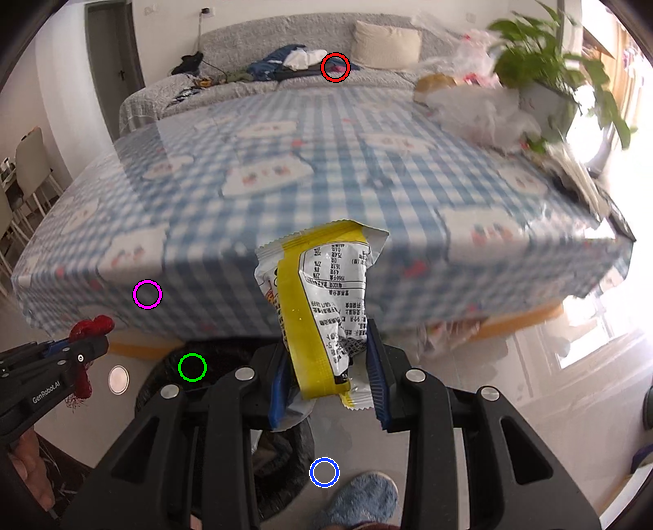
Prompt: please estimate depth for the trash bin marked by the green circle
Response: 33.7 centimetres

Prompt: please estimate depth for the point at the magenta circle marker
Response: 20.9 centimetres

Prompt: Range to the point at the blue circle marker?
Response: 40.8 centimetres

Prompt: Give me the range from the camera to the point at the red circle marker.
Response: 104.8 centimetres

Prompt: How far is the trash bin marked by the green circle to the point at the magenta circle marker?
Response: 18.9 centimetres

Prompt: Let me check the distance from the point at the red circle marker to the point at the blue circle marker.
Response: 164.5 centimetres

